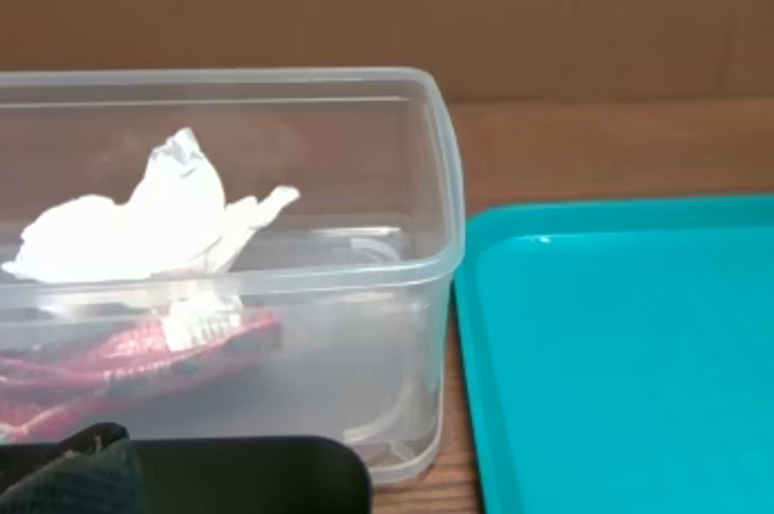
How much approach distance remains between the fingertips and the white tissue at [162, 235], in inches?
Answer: around 9.1 inches
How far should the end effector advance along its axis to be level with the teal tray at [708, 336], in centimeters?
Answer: around 23.6 centimeters
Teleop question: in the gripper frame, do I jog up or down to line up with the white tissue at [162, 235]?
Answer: down
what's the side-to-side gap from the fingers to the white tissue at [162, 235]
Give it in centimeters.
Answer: left by 15.5 centimeters
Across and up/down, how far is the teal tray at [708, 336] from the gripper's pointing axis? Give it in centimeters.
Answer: right by 11.2 centimeters; down by 15.2 centimeters
